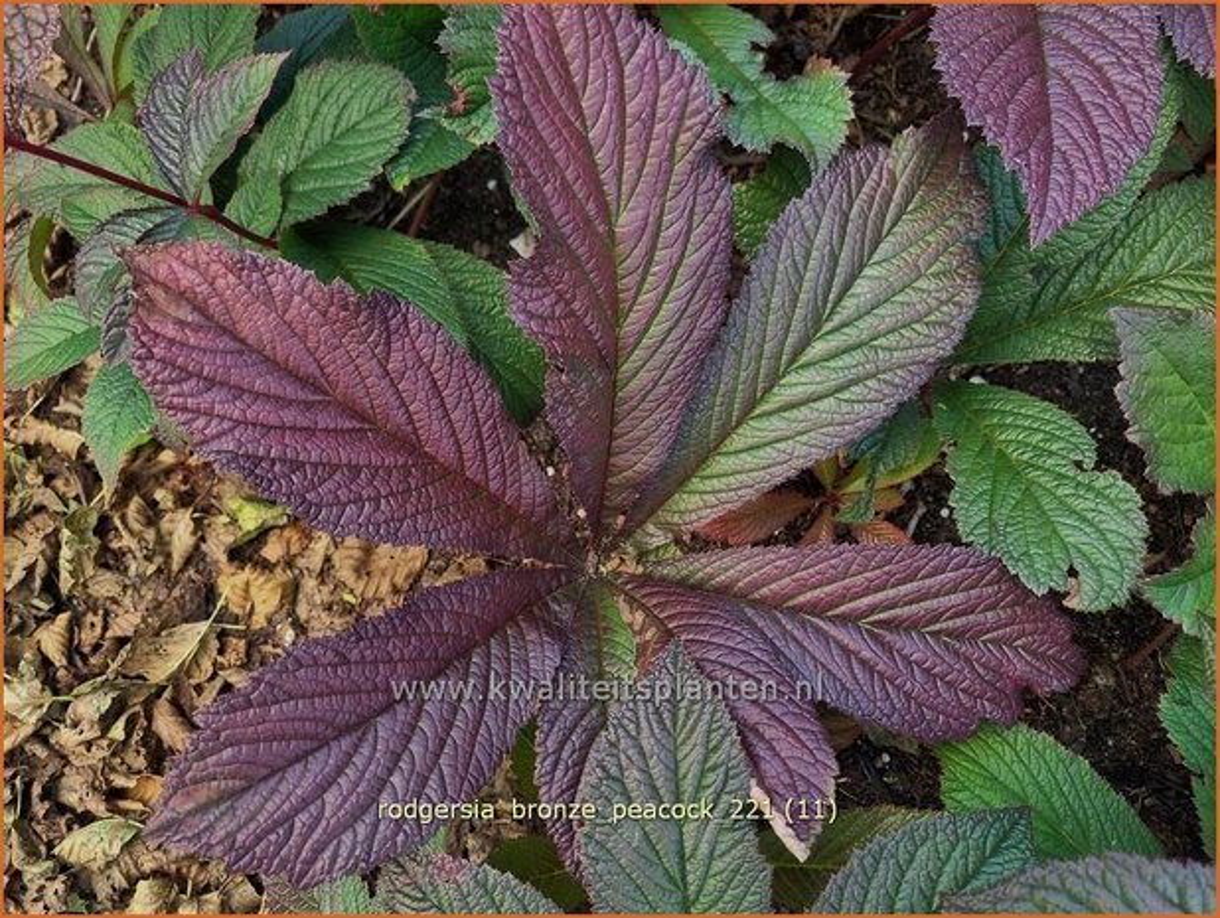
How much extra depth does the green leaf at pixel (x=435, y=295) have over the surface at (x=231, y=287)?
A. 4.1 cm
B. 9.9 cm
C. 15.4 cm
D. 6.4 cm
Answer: C
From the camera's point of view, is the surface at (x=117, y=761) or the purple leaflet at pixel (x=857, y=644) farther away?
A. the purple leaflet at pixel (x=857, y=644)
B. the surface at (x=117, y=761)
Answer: B
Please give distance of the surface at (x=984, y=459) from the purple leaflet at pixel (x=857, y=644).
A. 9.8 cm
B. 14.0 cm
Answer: A
